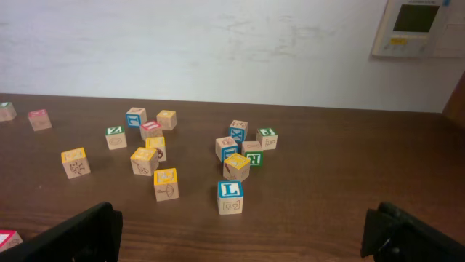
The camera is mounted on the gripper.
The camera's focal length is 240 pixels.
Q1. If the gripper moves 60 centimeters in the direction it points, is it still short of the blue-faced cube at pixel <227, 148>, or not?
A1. nope

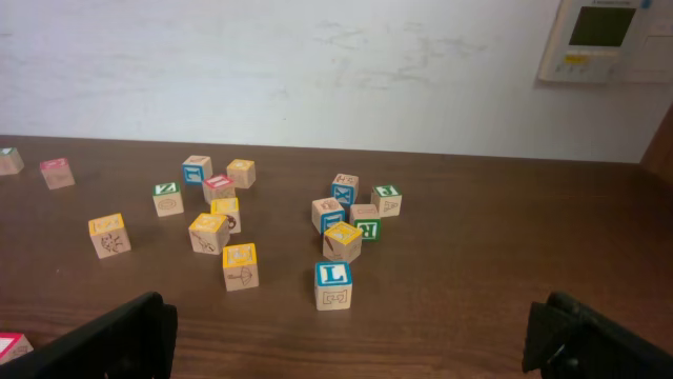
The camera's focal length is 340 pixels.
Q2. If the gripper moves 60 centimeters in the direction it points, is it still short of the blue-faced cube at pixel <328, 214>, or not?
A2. nope

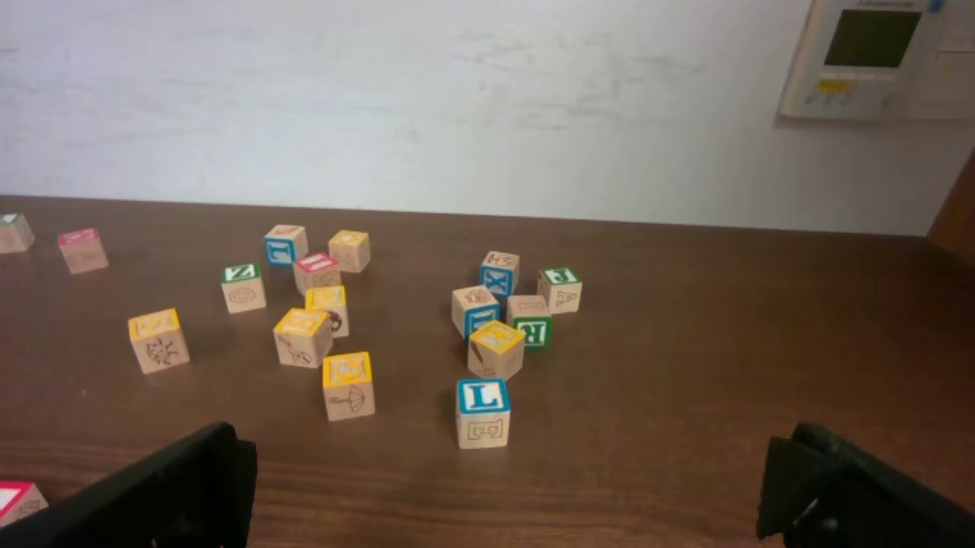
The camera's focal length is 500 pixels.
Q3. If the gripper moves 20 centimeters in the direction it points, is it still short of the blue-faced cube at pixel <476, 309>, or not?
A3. yep

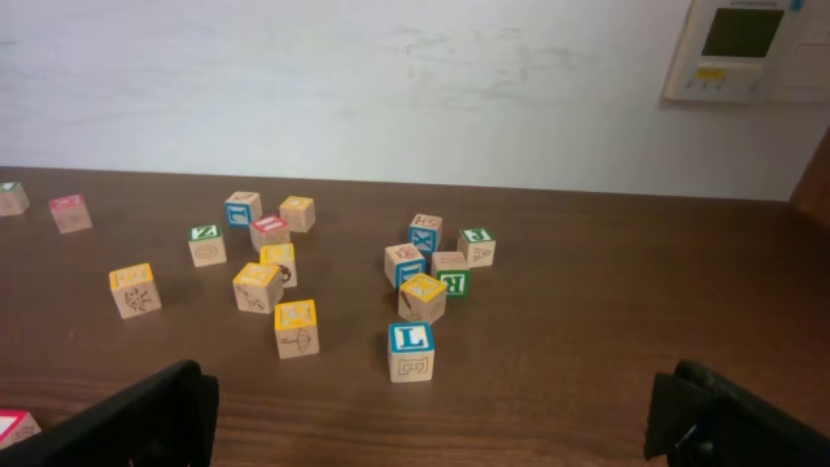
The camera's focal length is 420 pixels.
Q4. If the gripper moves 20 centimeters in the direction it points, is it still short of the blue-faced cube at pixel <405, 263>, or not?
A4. yep

